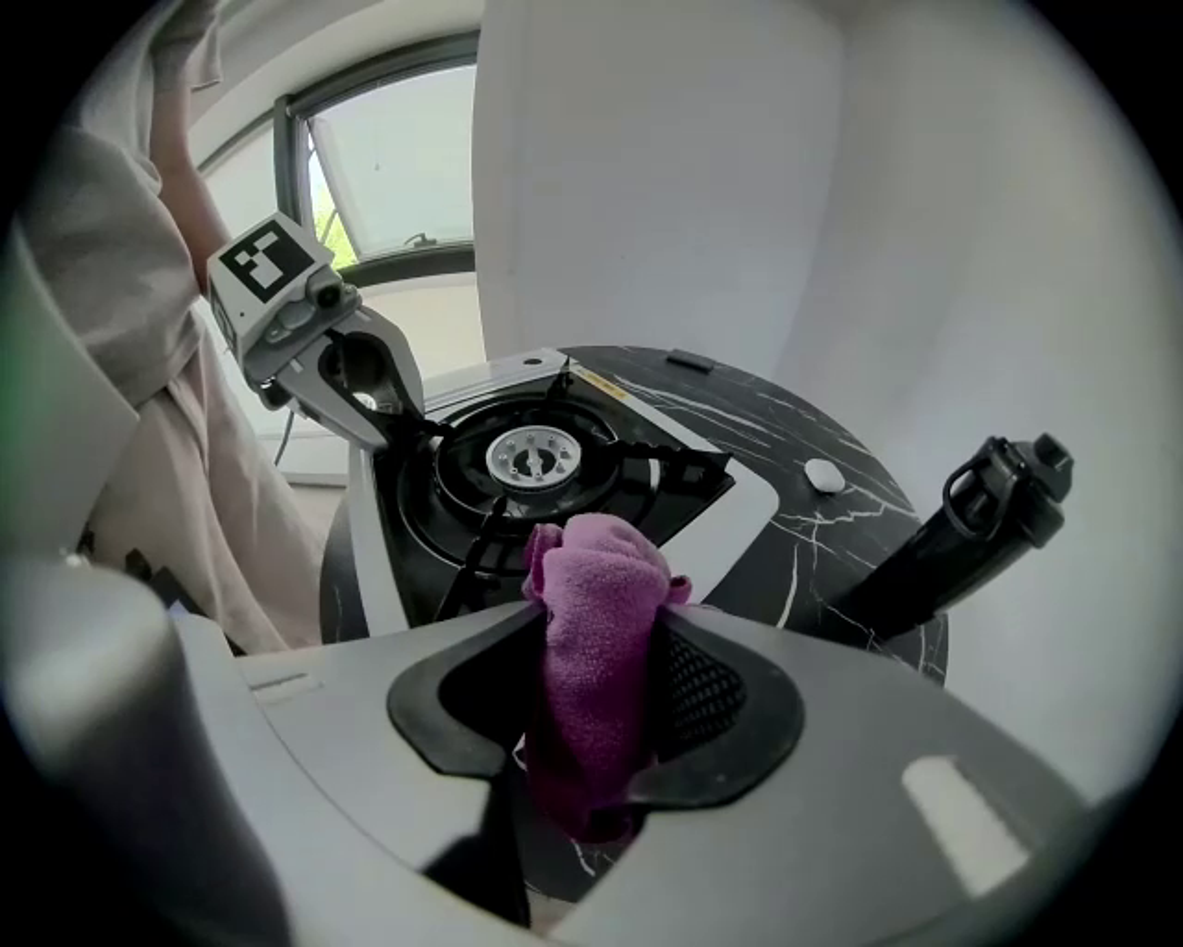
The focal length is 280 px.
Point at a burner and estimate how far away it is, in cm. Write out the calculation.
Position in the image: (527, 459)
Endpoints: (487, 457), (579, 457)
Apparent size = 579 - 487 = 92 px
Real size: about 6.7 cm
Distance from the camera = focal length * real size / apparent size = 280 * 6.7 / 92 = 20.4 cm
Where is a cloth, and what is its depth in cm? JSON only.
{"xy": [601, 579], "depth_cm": 8.7}
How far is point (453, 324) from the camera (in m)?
1.027
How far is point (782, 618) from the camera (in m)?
0.194
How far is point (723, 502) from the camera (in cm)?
17.6
